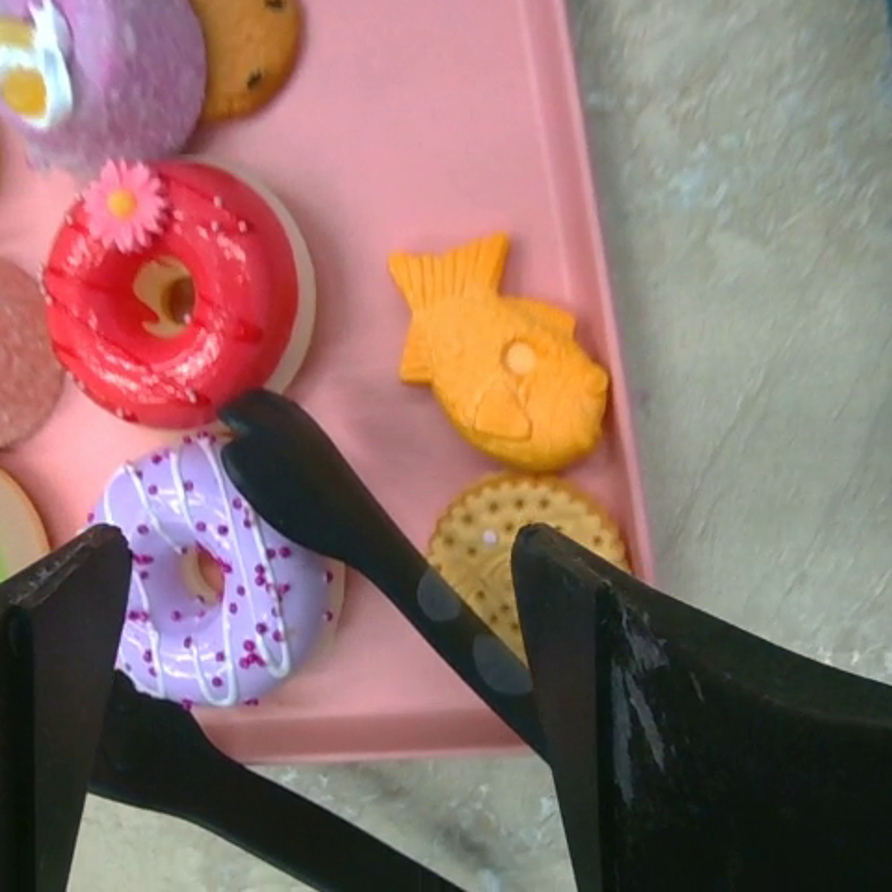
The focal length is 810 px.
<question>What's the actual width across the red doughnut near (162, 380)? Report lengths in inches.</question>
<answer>Approx. 2.5 inches.</answer>
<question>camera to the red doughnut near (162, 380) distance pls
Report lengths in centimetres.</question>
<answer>Approx. 18.9 centimetres.</answer>
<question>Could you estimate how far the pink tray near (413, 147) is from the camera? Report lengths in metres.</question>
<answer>Approx. 0.195 metres.</answer>
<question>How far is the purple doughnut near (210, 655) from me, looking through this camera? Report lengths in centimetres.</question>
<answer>Approx. 19.3 centimetres.</answer>
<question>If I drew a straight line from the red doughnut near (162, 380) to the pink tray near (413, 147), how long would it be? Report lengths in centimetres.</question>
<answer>Approx. 8.2 centimetres.</answer>
